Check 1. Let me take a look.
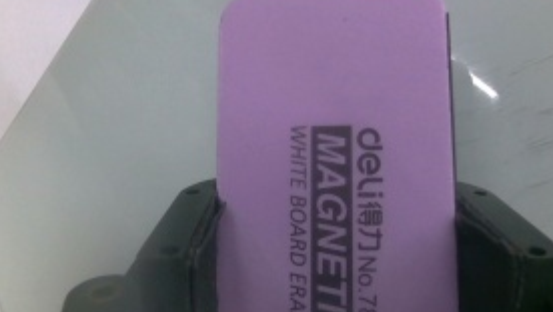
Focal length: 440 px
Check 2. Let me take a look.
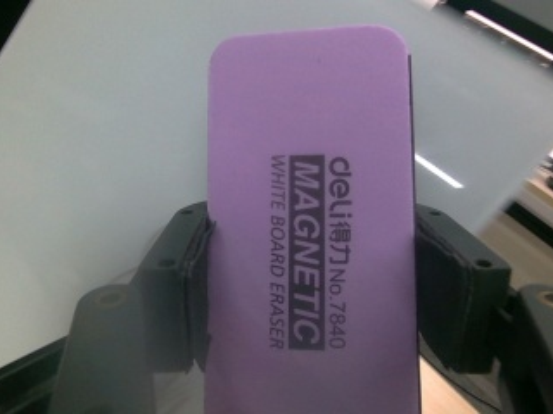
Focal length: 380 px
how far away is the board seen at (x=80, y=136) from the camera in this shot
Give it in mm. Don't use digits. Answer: One hundred sixty-five millimetres.
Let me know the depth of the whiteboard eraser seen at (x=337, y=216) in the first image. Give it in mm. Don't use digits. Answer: Eighty-four millimetres.
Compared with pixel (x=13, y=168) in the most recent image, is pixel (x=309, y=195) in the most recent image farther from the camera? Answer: Nope.
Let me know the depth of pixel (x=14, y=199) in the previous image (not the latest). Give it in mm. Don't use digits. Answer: Two hundred nine millimetres.
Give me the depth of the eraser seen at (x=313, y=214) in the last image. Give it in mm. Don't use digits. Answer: Eighty-six millimetres.
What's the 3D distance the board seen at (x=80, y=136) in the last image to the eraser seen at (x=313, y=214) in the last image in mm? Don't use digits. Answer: One hundred twenty-eight millimetres.
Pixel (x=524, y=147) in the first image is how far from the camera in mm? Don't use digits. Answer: One hundred fifteen millimetres.
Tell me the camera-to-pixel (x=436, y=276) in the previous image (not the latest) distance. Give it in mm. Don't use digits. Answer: Eighty millimetres.
